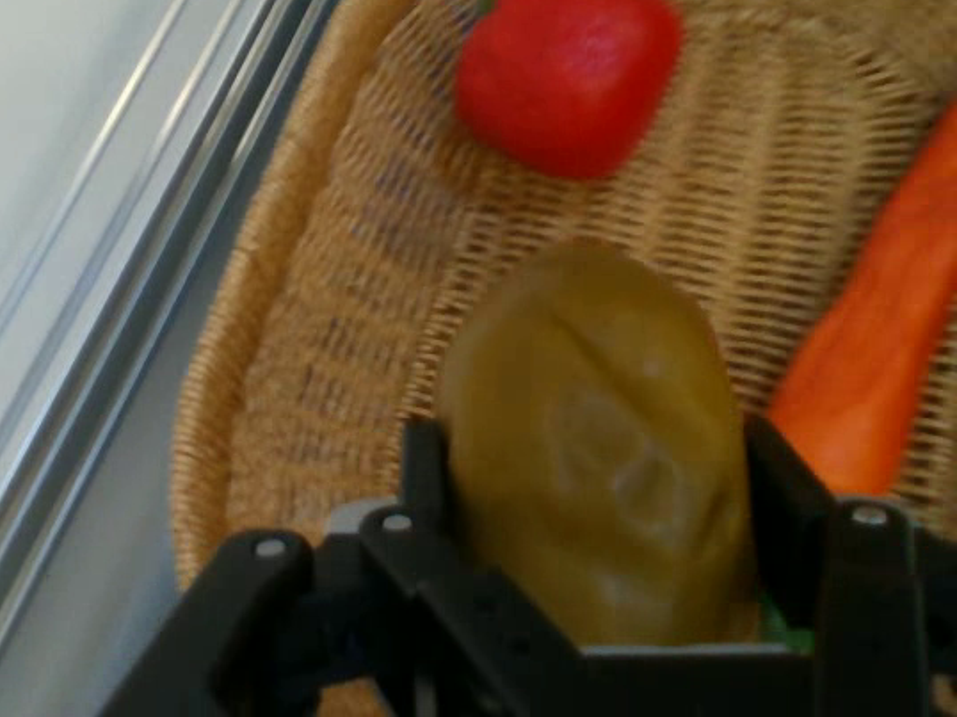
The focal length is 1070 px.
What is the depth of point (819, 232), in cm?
36.3
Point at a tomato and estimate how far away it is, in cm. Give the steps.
Position in the image: (566, 64)
Edge pixels: (481, 21), (656, 108)
Size in pixels = √((656 - 481)² + (108 - 21)²) = 195 px
Real size ≈ 6.5 cm
Depth = focal length · real size / size in pixels = 1070 · 6.5 / 195 = 35.7 cm
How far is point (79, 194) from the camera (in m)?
0.490
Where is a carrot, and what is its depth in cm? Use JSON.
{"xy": [877, 353], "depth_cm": 30.7}
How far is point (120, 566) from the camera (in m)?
0.443
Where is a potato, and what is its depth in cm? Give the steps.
Position in the image: (602, 440)
Edge pixels: (450, 457), (743, 434)
Size in pixels = √((743 - 450)² + (457 - 434)²) = 294 px
Real size ≈ 4.4 cm
Depth = focal length · real size / size in pixels = 1070 · 4.4 / 294 = 16.0 cm
